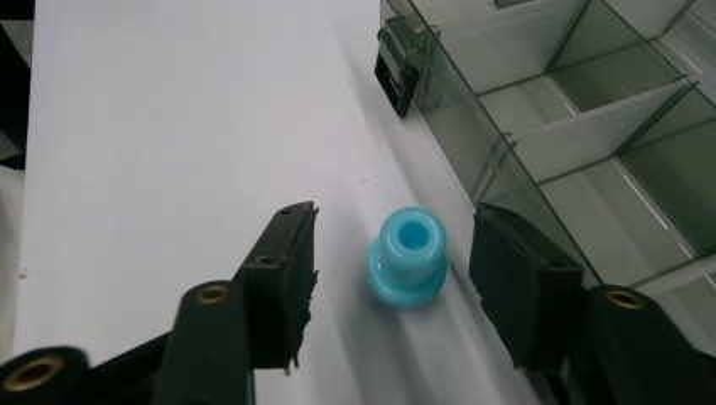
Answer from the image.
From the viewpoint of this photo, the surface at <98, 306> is 12.8 centimeters away.
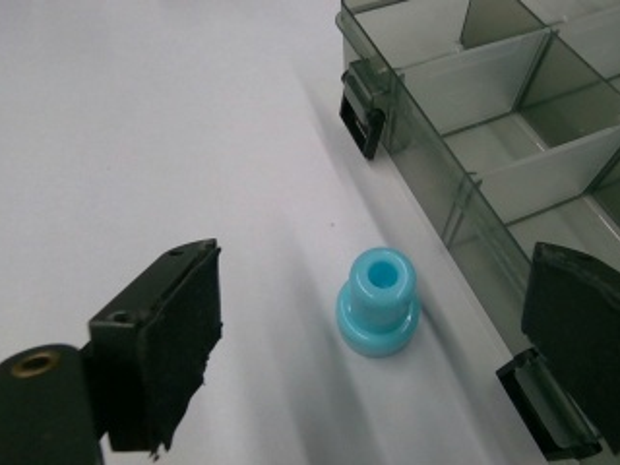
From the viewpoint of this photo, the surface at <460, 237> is 13.8 centimeters away.
